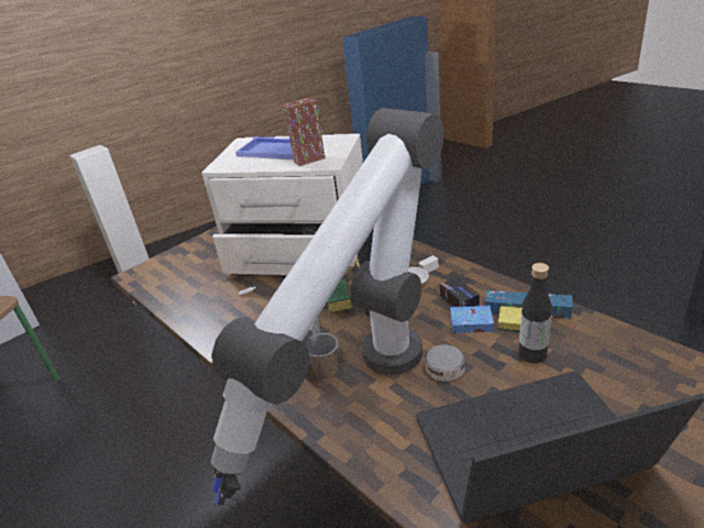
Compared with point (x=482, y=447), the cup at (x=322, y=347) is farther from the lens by two hundred thirty-six millimetres.
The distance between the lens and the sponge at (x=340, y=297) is one thousand four hundred twelve millimetres.
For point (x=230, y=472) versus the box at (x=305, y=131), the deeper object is the box at (x=305, y=131).
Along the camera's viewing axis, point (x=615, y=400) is one thousand seventy-seven millimetres out.
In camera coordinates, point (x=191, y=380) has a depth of two thousand four hundred twenty-three millimetres.
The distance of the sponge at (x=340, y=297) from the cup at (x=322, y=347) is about one hundred ninety-nine millimetres.
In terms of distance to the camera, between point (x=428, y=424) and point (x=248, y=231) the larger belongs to point (x=248, y=231).
